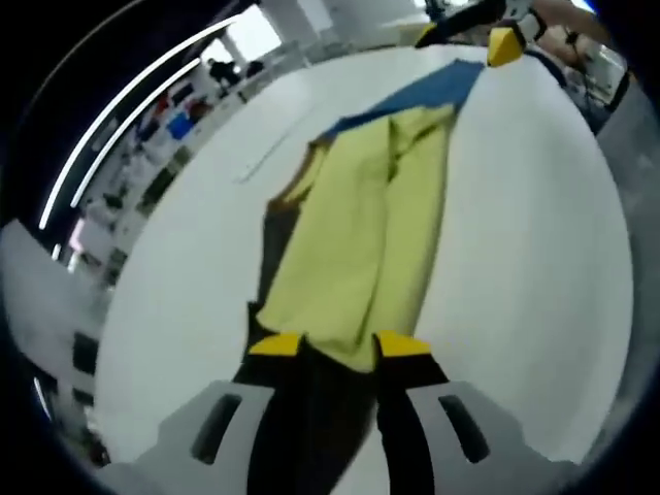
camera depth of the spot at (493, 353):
10.7 centimetres
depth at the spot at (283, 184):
30.3 centimetres
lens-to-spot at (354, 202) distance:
22.0 centimetres
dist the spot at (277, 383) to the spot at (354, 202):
18.3 centimetres
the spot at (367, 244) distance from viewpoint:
19.0 centimetres
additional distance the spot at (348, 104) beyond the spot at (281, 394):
31.1 centimetres
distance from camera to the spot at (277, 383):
6.6 centimetres
